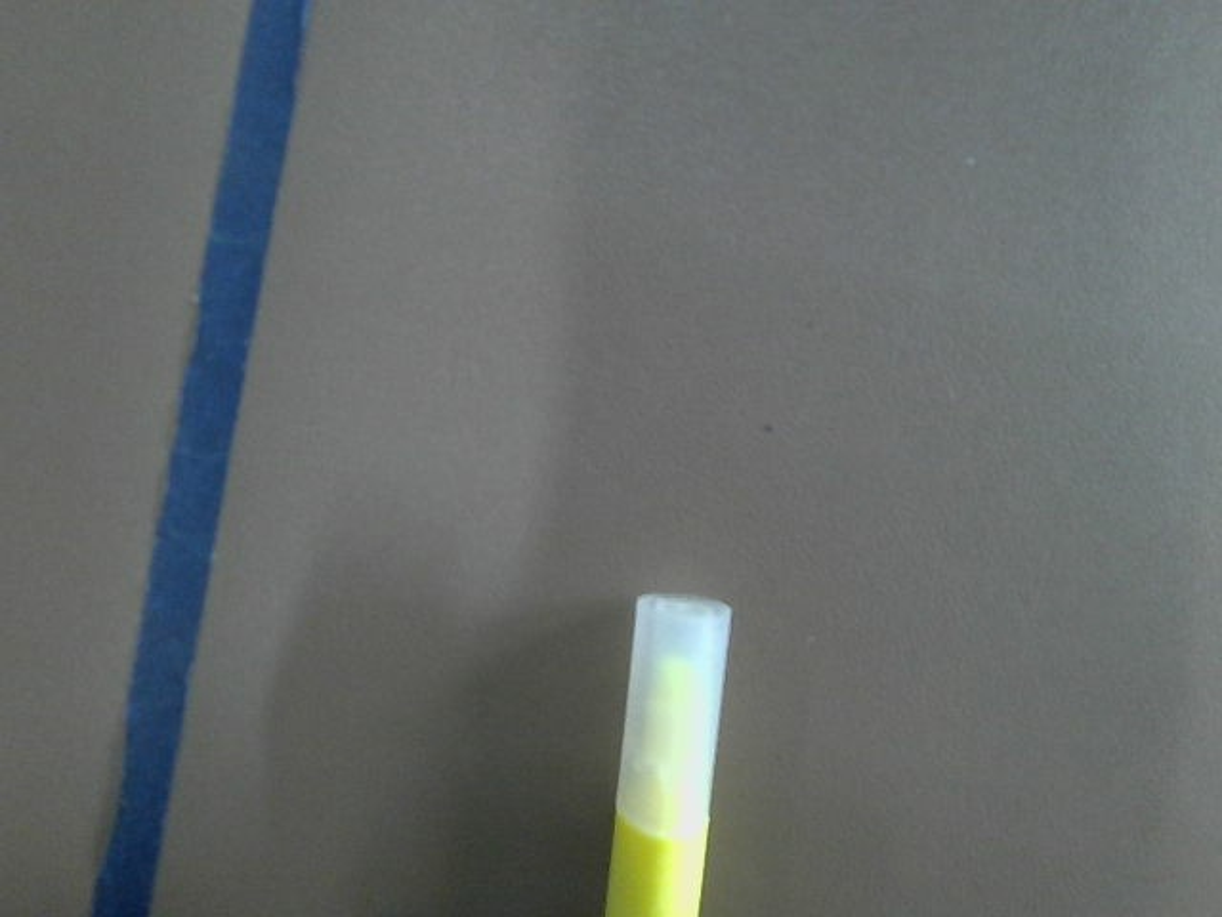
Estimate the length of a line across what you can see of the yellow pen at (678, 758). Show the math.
Physical size ≈ 1.5 cm
Edge pixels: (623, 753), (712, 762)
Size in pixels = √((712 − 623)² + (762 − 753)²) = 89 px
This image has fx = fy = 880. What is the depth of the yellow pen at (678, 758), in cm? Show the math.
Distance from the camera = focal length × physical size ÷ size in pixels = 880 × 1.5 ÷ 89 = 14.8 cm
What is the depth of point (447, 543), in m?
0.151
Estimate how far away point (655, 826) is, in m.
0.139
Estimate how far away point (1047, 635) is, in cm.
15.4
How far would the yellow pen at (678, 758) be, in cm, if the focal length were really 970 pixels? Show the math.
Distance from the camera = focal length × physical size ÷ size in pixels = 970 × 1.5 ÷ 89 = 16.3 cm
